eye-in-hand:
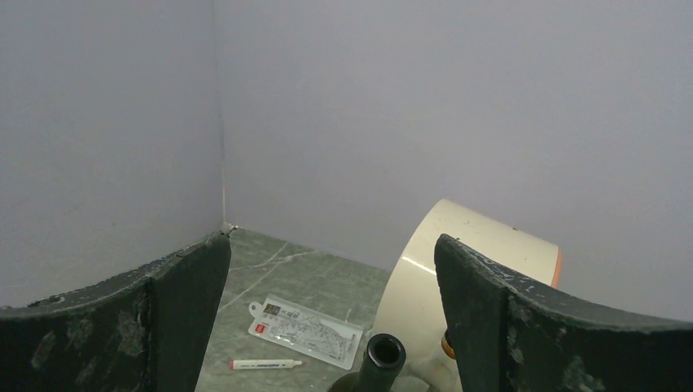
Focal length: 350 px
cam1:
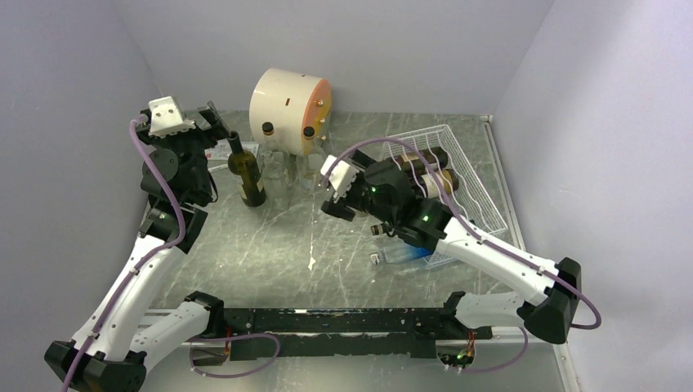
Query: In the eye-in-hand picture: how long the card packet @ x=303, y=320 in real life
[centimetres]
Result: 18.9
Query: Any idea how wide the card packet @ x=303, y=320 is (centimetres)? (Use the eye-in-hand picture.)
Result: 7.5
